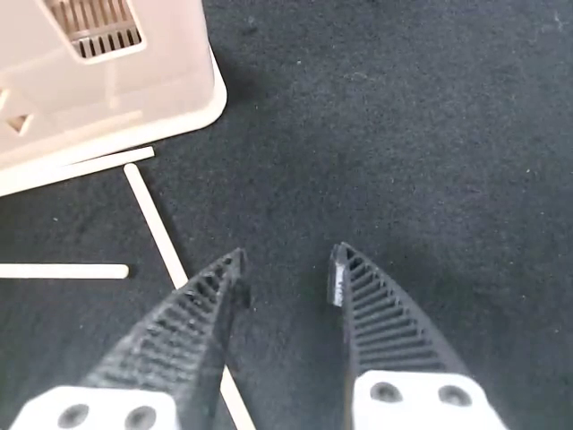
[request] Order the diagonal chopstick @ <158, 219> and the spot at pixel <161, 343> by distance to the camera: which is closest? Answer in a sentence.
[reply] The spot at pixel <161, 343> is in front.
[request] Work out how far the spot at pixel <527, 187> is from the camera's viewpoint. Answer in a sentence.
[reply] I'd estimate 7.5 in.
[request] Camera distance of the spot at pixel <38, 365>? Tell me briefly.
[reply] About 6.2 in from the camera.
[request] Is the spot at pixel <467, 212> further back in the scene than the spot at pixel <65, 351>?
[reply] Yes.
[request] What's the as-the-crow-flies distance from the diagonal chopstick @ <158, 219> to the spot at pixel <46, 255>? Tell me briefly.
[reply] roughly 1.9 in
